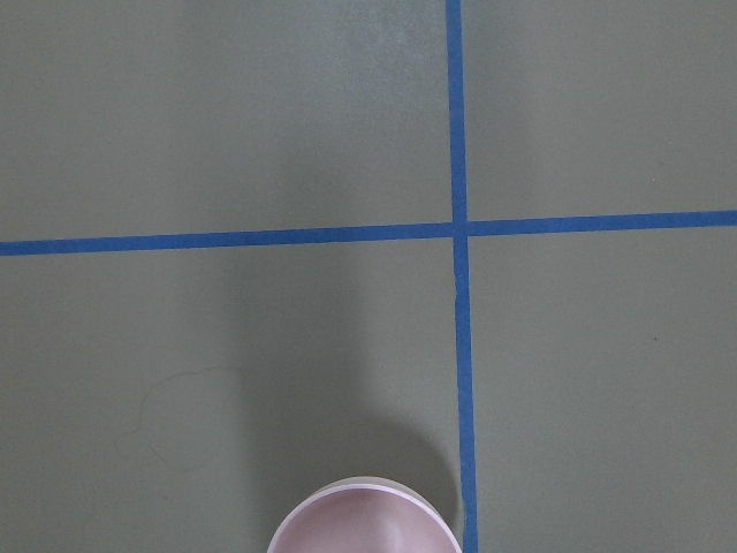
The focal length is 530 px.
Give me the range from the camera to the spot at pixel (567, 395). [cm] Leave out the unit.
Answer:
35.8
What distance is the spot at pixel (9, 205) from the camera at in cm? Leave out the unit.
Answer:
38.6
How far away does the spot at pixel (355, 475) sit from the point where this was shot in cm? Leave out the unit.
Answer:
36.8
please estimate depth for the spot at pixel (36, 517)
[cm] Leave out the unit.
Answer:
38.5
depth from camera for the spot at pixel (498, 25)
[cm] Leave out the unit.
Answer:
36.0
